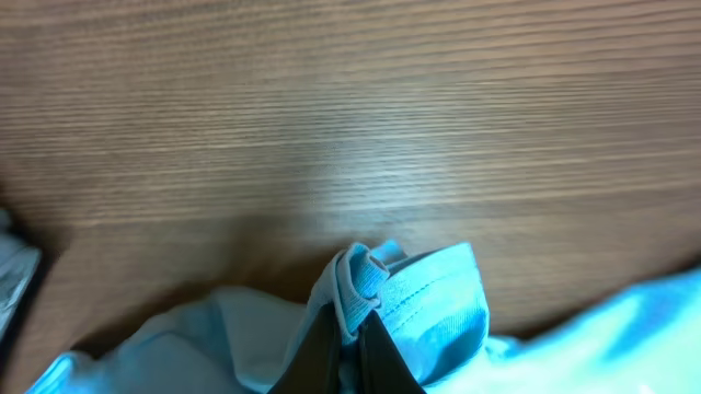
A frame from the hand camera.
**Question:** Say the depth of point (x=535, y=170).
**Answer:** Somewhere near 23.5 cm.

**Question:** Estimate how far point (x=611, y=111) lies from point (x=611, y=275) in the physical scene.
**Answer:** That's roughly 11.3 cm.

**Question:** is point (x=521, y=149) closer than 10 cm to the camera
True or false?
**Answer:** False

